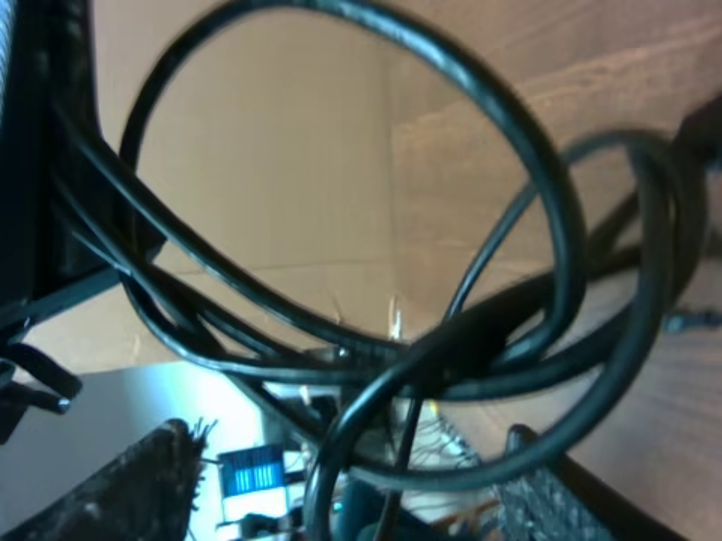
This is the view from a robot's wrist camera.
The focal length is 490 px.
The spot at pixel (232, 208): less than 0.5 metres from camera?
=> nope
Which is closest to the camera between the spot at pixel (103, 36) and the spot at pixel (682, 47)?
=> the spot at pixel (682, 47)
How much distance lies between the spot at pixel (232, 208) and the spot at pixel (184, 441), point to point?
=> 0.76 metres
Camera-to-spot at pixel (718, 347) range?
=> 0.28 metres
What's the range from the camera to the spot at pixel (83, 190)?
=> 0.11 metres
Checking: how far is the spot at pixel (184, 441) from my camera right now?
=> 0.08 metres
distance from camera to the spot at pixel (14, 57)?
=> 0.08 metres
